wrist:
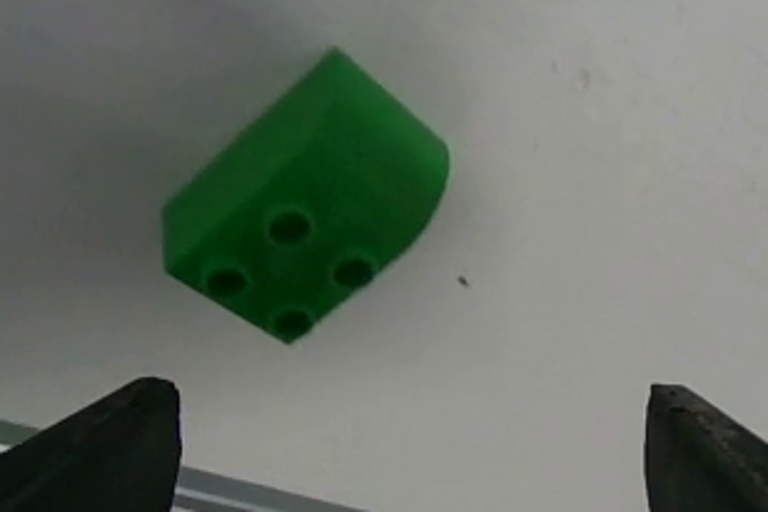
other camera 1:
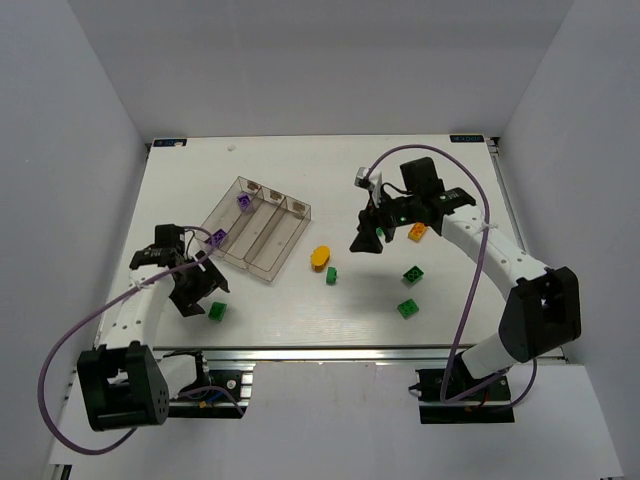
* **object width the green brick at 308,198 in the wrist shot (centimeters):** 4.9
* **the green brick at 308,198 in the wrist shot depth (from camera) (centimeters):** 16.9
